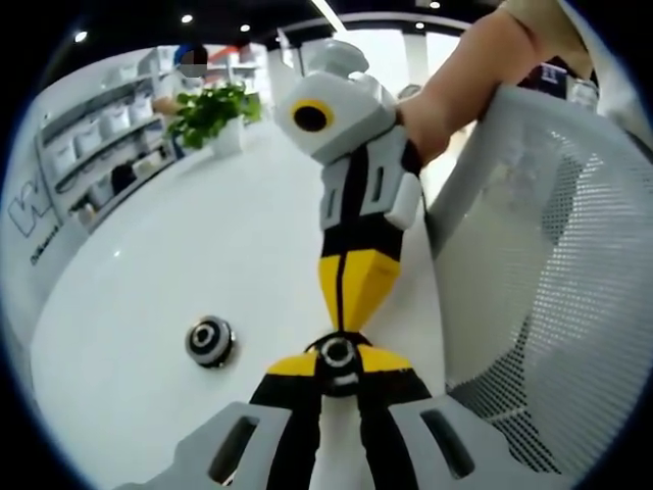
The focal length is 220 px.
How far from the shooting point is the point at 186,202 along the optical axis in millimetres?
395

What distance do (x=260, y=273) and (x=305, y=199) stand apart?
143mm

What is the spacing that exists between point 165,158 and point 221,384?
271.1 centimetres

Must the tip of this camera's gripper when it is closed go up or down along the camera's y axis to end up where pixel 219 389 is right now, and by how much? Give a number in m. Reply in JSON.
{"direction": "down", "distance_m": 0.044}

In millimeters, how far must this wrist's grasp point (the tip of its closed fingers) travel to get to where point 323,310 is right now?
56

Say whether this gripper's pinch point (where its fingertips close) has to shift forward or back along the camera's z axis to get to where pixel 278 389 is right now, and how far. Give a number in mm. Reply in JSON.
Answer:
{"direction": "back", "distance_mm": 47}

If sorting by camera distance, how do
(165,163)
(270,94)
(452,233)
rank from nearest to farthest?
(452,233)
(165,163)
(270,94)

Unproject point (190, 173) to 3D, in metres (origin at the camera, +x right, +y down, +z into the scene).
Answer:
(-0.503, -0.275, 0.606)

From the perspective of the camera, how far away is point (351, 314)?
0.115 meters

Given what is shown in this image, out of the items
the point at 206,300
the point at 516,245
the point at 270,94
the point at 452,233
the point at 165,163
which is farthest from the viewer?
the point at 270,94

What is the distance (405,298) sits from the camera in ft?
0.550

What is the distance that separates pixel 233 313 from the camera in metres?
0.174

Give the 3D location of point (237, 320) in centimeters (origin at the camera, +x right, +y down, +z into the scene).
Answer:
(-8.4, 5.9, 16.9)

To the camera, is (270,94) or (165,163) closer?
(165,163)

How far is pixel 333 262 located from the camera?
0.134m

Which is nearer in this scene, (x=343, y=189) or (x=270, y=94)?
(x=343, y=189)

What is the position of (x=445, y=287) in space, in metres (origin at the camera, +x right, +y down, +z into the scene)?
(0.111, 0.036, 0.193)

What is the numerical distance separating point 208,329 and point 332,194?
14.1 cm

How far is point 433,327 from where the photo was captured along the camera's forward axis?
0.474 feet

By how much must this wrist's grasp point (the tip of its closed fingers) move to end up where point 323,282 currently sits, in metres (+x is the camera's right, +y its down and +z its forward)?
(-0.010, -0.039, 0.022)

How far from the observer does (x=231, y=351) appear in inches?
5.74

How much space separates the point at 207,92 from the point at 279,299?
2.536ft

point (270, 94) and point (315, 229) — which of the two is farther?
point (270, 94)

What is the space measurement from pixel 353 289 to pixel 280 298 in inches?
3.56

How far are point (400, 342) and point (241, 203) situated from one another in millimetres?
314

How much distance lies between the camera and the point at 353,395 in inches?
4.59

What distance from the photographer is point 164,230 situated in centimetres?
31.8
